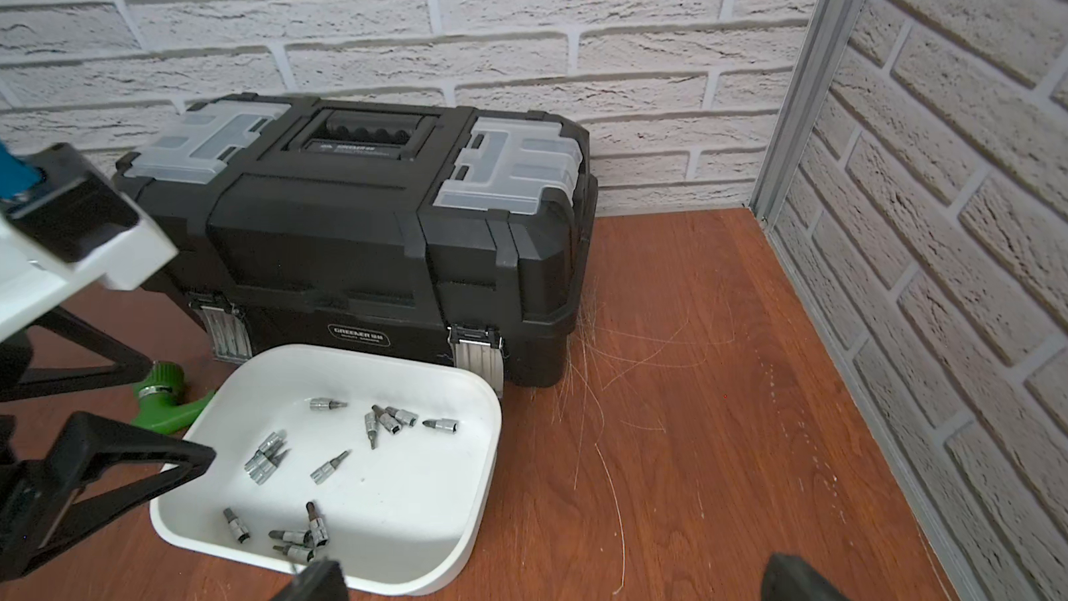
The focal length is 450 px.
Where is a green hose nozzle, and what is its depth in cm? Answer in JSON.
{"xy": [165, 416], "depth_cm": 40.6}
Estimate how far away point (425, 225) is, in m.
0.329
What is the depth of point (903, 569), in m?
0.341
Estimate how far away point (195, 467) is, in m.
0.255
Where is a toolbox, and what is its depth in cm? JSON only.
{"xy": [382, 229], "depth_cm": 33.3}
